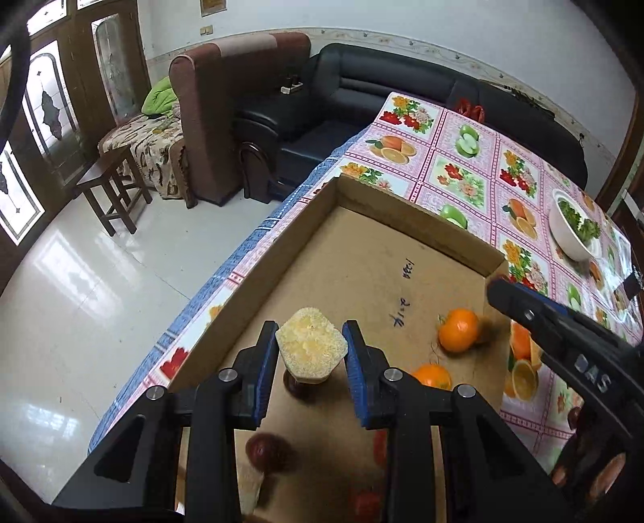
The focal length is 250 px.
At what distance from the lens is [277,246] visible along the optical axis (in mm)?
194

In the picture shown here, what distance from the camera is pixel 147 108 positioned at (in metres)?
1.562

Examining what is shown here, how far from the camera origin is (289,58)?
1122 mm

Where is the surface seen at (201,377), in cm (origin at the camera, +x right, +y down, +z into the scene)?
(-7.6, 8.0, 15.0)

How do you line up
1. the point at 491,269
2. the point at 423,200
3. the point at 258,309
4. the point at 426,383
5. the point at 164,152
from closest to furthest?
the point at 426,383, the point at 258,309, the point at 491,269, the point at 423,200, the point at 164,152

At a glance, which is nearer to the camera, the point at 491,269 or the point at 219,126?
the point at 491,269

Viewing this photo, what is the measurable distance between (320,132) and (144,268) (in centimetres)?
122.1

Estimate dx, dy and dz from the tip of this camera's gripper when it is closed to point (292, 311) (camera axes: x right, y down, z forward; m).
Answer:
(-0.014, 0.003, 0.066)

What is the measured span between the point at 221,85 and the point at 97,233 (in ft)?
4.601

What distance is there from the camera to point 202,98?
33.53 inches

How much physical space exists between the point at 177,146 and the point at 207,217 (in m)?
0.469

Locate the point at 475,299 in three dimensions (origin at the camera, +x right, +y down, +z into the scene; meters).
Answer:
(0.168, 0.036, 0.209)

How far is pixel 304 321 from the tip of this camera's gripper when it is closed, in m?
0.024

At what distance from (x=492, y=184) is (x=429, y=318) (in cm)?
30.9

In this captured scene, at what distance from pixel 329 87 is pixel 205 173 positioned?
34.79 inches

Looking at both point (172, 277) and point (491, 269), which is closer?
point (491, 269)

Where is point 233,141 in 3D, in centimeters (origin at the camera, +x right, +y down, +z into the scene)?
(-41.4, -66.4, 119.1)

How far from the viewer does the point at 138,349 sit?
90.2cm

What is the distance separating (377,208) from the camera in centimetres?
24.8

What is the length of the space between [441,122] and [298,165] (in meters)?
0.828

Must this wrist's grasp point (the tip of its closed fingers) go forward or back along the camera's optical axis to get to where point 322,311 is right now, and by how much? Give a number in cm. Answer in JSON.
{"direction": "forward", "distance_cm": 6.7}

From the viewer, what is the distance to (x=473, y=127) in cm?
35.7

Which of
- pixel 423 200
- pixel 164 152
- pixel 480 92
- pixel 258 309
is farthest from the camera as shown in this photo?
pixel 164 152

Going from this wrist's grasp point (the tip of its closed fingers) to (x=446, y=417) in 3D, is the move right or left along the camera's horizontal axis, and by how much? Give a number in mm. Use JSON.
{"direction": "right", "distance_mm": 46}

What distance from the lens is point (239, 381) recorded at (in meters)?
0.077

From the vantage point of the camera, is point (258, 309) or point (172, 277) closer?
point (258, 309)

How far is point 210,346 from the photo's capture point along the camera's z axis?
6.02 inches
